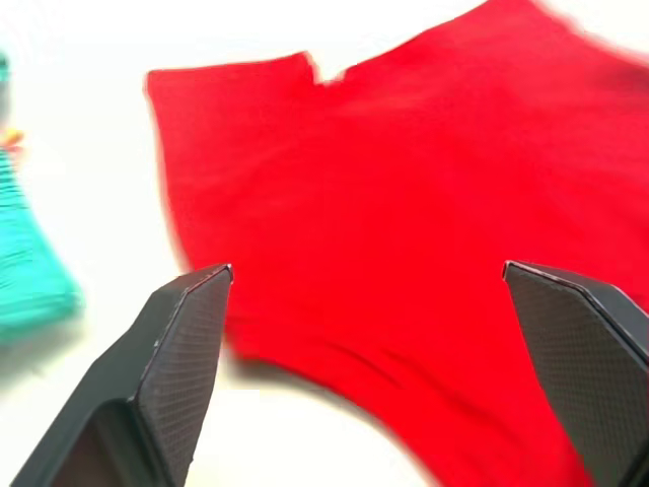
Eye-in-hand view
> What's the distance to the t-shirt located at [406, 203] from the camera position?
~22.6 cm
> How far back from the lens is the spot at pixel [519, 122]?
~27.0 cm
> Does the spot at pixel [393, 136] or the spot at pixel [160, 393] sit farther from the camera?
the spot at pixel [393, 136]
